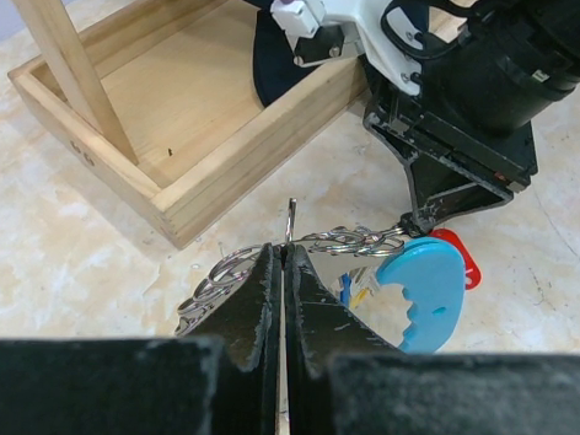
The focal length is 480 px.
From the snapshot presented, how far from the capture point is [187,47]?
0.498 m

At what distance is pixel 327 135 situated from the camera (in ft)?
1.365

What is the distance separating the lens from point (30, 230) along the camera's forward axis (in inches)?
15.15

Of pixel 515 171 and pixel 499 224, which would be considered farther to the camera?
pixel 499 224

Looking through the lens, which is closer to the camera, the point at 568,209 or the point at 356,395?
the point at 356,395

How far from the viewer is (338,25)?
0.768ft

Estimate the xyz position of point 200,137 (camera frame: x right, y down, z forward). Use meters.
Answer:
(-0.079, -0.071, 0.422)

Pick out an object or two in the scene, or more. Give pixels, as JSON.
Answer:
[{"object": "keyring", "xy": [418, 300]}]

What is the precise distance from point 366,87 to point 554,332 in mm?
251

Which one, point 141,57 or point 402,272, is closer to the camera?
point 402,272

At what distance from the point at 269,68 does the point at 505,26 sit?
0.877 feet

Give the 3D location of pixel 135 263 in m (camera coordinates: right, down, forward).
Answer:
(-0.116, 0.034, 0.359)

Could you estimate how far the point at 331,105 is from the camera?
1.332 feet

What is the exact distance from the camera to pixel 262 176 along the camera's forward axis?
0.387 meters

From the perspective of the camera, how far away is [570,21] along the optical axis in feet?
0.641

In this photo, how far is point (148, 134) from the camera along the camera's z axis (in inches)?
16.86

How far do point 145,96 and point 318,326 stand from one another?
16.58 inches

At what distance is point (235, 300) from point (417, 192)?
226 mm
